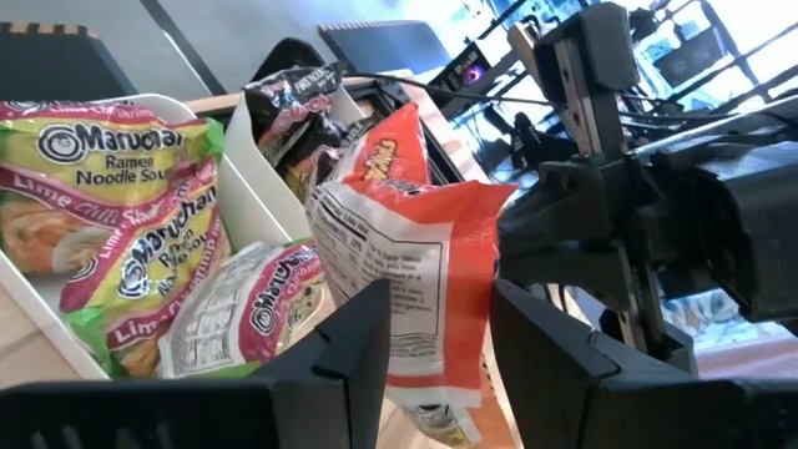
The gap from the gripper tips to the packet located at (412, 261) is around 1.4 cm.
